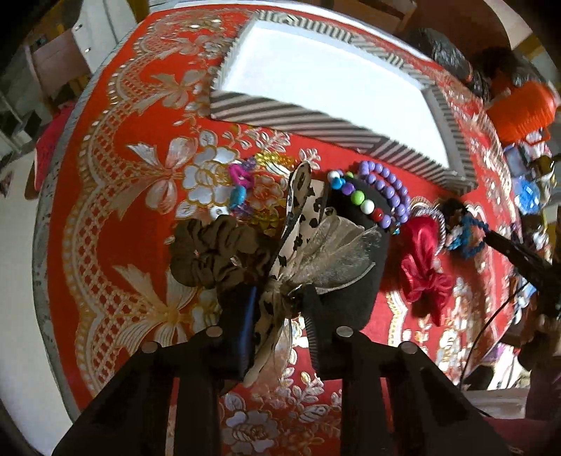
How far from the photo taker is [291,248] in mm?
122

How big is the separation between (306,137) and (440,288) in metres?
0.192

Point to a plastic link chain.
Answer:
(242,189)

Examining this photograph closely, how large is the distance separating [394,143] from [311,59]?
0.169 m

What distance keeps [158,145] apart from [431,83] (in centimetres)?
44.0

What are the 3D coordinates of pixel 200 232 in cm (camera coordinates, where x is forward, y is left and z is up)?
(12.9, 5.1, 0.2)

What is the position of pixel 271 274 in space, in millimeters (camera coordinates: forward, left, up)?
(120, 6, -22)

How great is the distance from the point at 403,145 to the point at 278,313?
0.174m

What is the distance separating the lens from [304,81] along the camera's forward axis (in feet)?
0.642

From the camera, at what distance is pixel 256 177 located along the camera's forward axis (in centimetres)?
16.1

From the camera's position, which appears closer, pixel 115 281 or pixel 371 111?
pixel 115 281

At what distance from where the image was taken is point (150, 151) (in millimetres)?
145

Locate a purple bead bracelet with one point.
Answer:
[389,186]

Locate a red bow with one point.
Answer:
(424,267)

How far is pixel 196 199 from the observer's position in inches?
5.80

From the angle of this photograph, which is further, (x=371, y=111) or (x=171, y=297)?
(x=371, y=111)

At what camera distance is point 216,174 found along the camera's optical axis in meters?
0.154

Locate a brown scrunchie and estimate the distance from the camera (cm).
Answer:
(217, 253), 12.6 cm

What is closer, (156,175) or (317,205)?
(317,205)

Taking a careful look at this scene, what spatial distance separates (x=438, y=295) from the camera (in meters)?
0.158

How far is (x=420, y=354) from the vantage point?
0.193 feet
